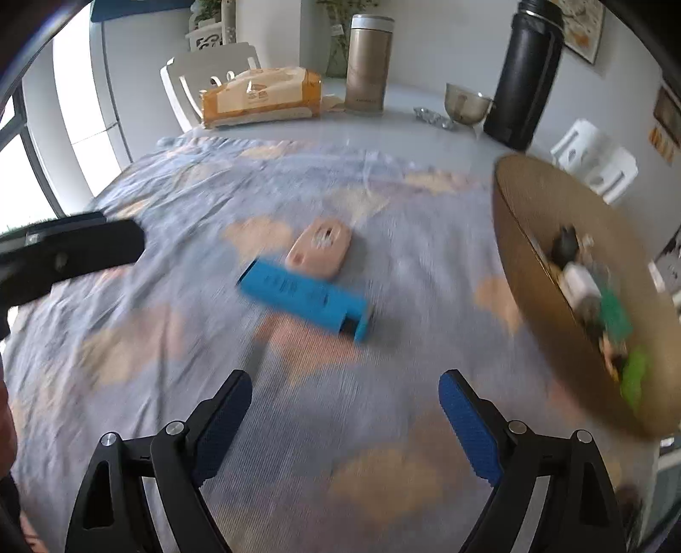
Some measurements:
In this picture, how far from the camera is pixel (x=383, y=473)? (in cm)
Estimated at 10.6 cm.
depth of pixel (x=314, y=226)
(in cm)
18.1 cm.
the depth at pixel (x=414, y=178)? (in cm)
24.4 cm from the camera.
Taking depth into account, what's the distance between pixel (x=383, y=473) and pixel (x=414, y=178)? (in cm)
I get 25.9 cm.
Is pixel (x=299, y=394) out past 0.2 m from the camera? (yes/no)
no
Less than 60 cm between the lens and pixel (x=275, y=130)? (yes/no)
yes
